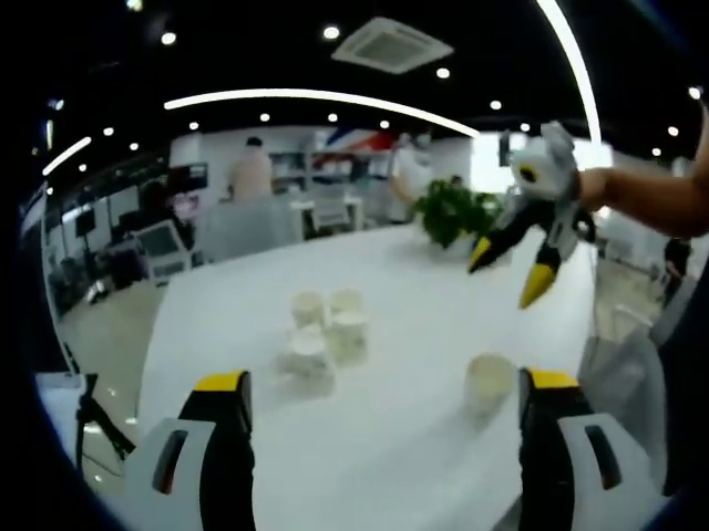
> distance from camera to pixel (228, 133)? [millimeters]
around 3567 mm
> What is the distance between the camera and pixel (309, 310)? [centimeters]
around 41.6 cm
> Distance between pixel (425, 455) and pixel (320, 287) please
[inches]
around 21.4 in
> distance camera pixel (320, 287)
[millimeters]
around 684 mm
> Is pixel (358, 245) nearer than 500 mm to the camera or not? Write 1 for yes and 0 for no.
0
